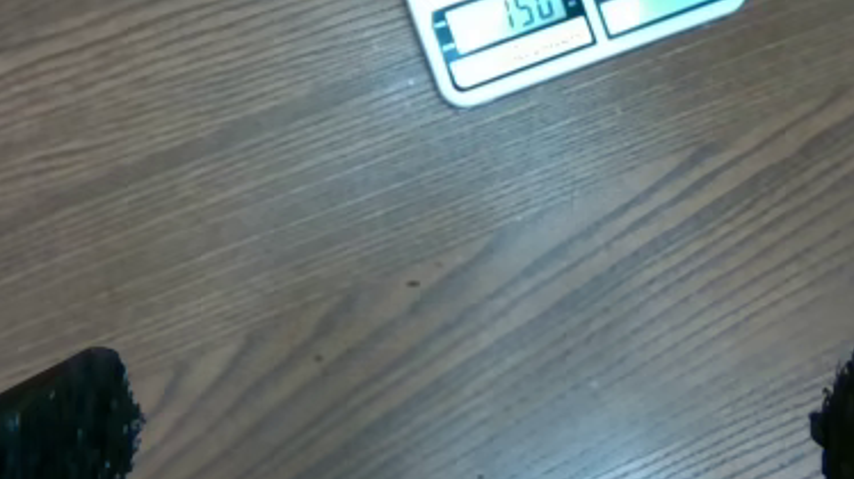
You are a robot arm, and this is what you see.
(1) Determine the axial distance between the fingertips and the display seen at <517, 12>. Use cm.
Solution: roughly 25 centimeters
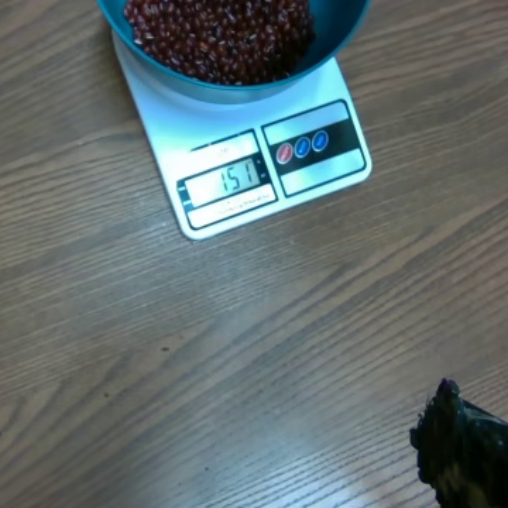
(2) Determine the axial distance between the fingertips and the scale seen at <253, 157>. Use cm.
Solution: roughly 26 centimeters
